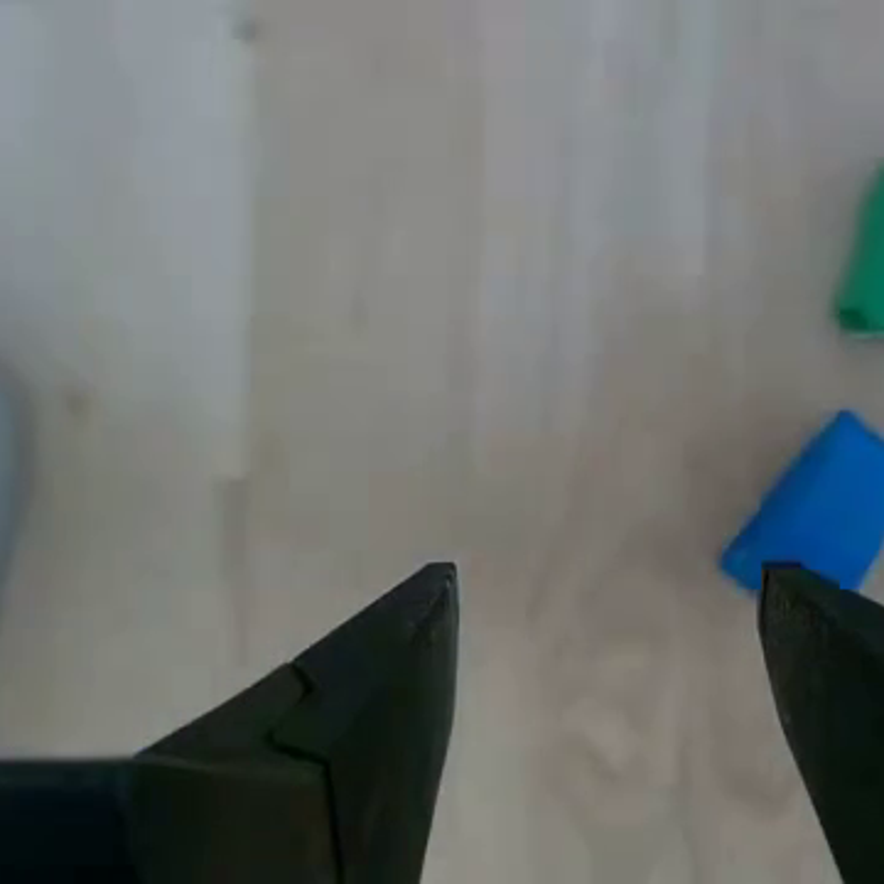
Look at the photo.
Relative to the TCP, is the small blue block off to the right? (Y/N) Y
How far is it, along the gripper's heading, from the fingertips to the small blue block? roughly 2.9 centimetres
